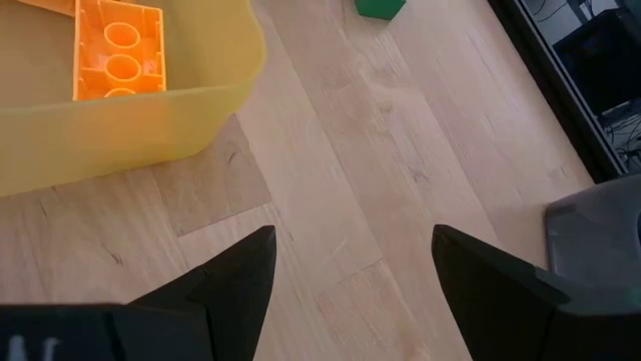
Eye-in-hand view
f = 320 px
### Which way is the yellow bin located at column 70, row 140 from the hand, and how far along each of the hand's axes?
Left by 8.3 cm / up by 3.5 cm / back by 0.6 cm.

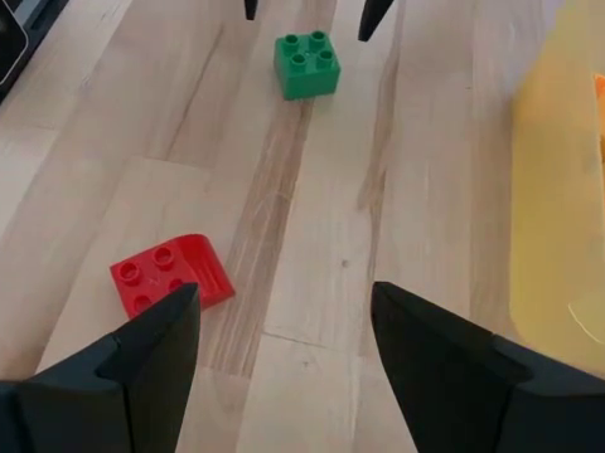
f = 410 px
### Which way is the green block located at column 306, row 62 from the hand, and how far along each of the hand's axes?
Right by 2.4 cm / up by 6.4 cm / forward by 14.9 cm.

